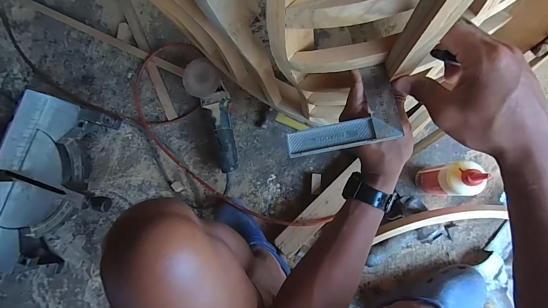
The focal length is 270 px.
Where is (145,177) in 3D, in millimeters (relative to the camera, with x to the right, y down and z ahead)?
(-359, 66, 761)

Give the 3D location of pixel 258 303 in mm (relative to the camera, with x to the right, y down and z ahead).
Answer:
(-20, 191, 350)

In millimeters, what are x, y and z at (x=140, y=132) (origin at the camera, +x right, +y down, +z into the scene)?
(-381, -63, 773)

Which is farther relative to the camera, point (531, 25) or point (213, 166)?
point (213, 166)

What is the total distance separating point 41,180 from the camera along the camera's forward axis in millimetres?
682

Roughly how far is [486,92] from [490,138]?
0.039 m

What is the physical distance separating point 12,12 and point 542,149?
1276 mm

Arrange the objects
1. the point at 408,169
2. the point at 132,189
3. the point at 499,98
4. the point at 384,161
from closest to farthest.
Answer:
the point at 499,98 → the point at 384,161 → the point at 408,169 → the point at 132,189

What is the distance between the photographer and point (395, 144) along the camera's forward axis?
306 mm

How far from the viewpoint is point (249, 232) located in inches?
25.55

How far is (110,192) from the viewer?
76.4 centimetres

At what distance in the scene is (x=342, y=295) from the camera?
0.326m

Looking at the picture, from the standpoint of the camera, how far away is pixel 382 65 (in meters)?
0.306

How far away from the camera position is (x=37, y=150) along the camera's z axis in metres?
0.698

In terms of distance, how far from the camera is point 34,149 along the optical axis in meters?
0.698

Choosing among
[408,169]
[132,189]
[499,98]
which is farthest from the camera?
[132,189]

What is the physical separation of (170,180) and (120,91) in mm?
312

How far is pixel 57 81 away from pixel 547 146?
1.057m

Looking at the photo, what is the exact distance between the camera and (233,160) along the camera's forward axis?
2.276 ft

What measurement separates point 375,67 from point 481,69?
105 mm

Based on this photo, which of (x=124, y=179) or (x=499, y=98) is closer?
(x=499, y=98)

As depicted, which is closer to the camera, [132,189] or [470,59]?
[470,59]

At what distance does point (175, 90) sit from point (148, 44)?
173 mm
